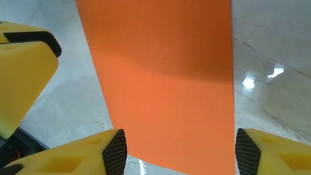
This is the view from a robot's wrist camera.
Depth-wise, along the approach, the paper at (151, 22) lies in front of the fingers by 4.6 centimetres.
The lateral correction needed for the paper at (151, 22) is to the left.
